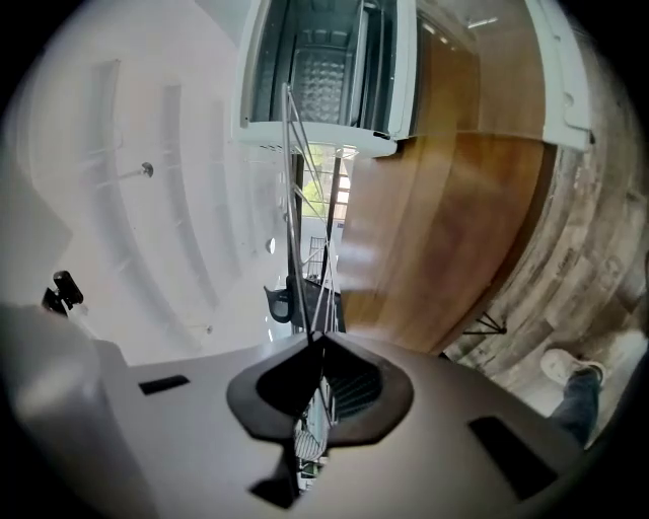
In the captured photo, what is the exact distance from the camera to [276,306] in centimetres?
92.1

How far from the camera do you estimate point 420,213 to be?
0.589ft

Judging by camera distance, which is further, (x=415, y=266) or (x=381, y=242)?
(x=381, y=242)

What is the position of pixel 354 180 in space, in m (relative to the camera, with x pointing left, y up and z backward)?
(-0.112, 0.280, -0.522)

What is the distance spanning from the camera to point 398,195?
23.5 cm

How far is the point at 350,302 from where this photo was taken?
50.4 cm

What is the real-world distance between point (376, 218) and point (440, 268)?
0.208 meters

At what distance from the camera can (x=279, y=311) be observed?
0.946 metres

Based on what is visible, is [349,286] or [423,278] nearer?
[423,278]

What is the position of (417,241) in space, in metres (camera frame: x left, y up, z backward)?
(-0.126, 0.021, -0.187)

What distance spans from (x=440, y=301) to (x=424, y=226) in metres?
0.093

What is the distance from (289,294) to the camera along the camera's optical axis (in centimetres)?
86.3

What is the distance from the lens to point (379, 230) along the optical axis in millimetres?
308

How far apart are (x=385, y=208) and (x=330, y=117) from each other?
322mm

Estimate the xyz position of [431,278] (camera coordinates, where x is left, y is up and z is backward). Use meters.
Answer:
(-0.126, -0.025, -0.157)

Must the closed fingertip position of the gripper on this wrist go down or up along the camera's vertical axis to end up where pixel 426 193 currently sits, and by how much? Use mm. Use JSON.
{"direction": "up", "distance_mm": 134}

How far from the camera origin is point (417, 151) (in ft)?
0.563

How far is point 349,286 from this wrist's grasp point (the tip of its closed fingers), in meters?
0.440

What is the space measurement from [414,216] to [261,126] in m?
0.255

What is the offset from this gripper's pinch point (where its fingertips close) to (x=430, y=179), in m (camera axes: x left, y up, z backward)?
(-0.139, 0.148, -0.048)

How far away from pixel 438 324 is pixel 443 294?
0.113 feet

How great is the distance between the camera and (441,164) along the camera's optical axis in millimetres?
133

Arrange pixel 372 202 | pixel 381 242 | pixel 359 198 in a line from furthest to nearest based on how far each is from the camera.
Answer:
pixel 359 198, pixel 372 202, pixel 381 242

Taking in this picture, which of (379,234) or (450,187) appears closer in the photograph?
(450,187)

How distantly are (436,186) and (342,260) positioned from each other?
1.799ft

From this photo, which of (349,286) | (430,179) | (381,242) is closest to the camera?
(430,179)
